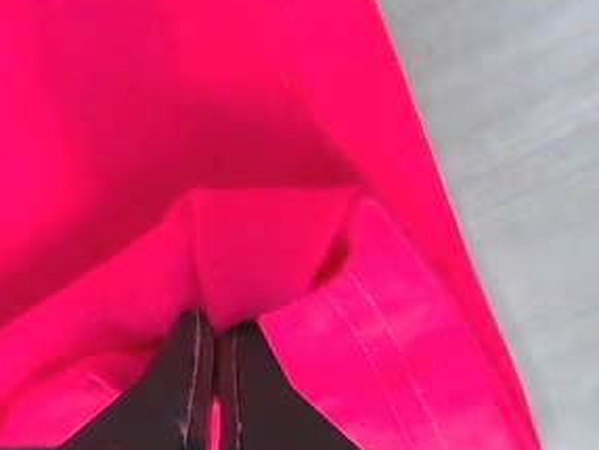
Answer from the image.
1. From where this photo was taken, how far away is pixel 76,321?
18.1 centimeters
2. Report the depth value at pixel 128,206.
18.2 centimeters
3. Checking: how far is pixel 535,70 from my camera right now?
16.8 centimeters
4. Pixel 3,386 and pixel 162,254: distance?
5.6 centimeters
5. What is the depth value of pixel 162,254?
17.3 centimeters
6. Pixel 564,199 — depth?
17.9 centimeters
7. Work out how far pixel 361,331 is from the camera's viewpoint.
17.3 centimeters
